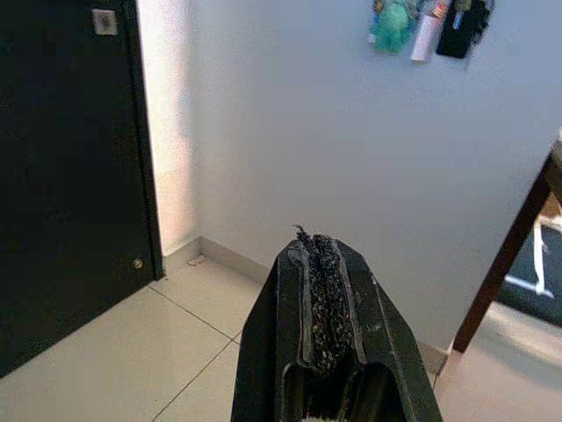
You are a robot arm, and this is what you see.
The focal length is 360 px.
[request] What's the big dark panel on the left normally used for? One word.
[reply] Entry
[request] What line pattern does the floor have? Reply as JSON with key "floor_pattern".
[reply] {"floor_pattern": "tile grid lines"}
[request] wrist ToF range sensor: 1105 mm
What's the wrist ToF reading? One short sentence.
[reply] The wrist ToF sensor reads 1105 mm.
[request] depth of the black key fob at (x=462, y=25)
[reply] Roughly 69.6 centimetres.
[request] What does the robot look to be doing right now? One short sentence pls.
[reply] The gripper looks closed and empty near a wall with items hanging on it, so the exact task isn't clear.
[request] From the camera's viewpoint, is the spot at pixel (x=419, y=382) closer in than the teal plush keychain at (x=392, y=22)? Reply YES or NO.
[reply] YES.
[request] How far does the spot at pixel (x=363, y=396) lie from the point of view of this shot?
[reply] Roughly 6.8 centimetres.
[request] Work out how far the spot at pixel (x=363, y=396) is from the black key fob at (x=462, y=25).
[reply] Roughly 81.5 centimetres.
